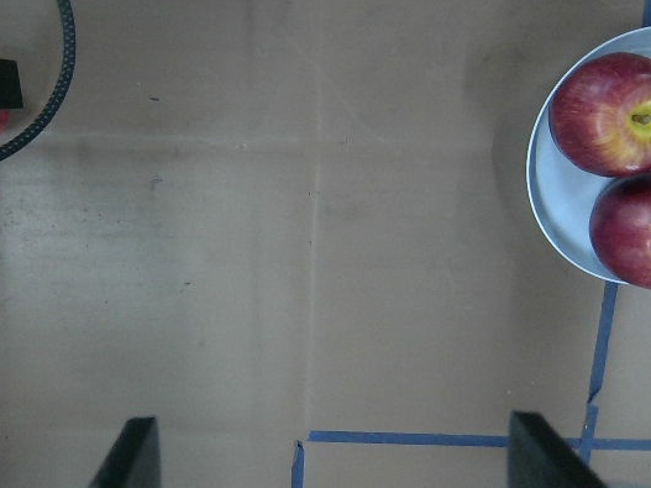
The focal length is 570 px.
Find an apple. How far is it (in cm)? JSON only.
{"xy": [615, 109], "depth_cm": 34.8}
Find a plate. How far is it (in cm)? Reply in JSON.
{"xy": [563, 193], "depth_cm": 42.1}
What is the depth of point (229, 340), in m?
0.46
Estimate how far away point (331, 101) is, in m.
0.42
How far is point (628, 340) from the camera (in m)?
0.46
